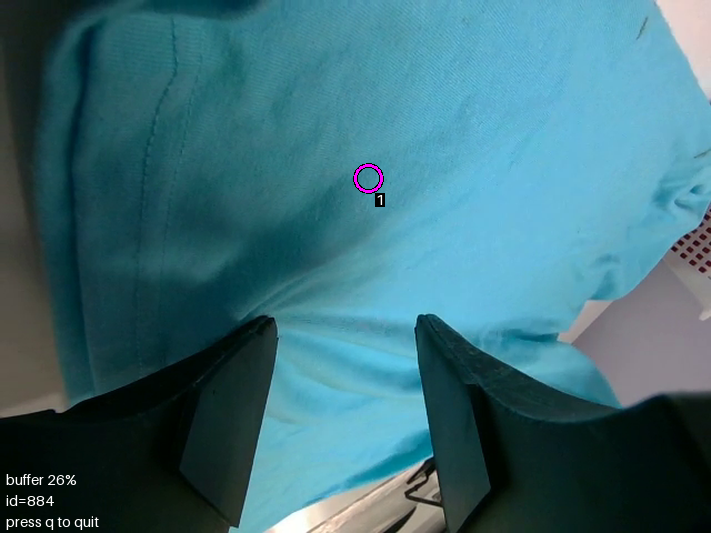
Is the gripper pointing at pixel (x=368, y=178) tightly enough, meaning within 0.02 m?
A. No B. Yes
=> A. No
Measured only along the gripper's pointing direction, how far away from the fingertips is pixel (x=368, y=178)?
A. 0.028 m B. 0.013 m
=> A. 0.028 m
